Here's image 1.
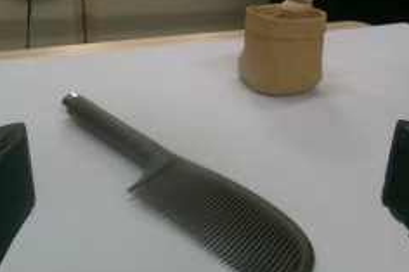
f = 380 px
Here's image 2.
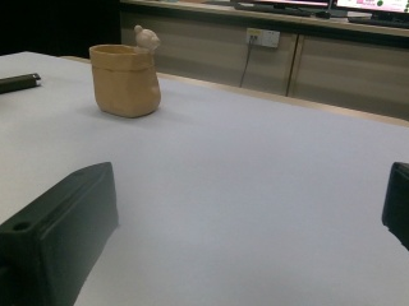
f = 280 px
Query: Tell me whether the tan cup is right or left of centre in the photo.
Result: left
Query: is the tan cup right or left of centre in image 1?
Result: right
